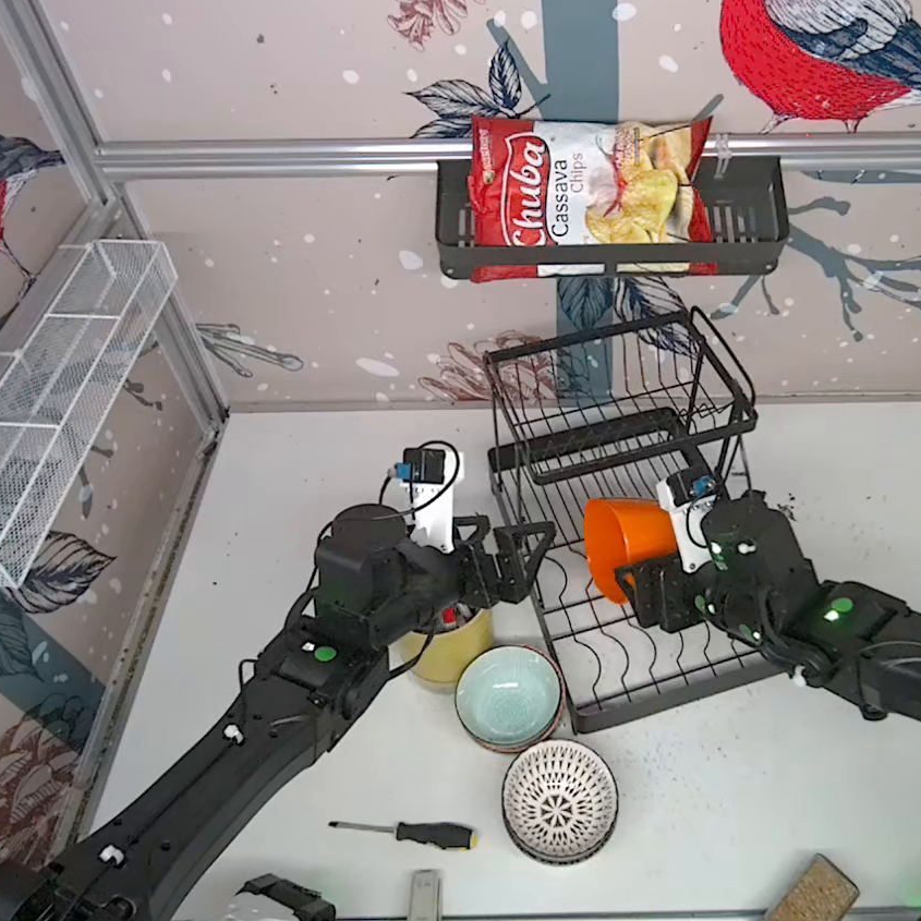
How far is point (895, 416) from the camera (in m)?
1.209
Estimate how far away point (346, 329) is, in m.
1.175
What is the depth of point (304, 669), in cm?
58.6
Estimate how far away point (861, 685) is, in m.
0.574
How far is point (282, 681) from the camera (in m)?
0.568
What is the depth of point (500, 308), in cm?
115.3
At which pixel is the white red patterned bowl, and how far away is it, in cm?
(553, 791), 81.7 cm
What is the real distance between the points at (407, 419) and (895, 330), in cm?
75.6
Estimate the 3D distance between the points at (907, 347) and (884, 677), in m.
0.782
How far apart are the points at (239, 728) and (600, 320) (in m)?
0.809
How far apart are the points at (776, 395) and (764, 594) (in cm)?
73.0
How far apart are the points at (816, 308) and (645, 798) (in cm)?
72.4
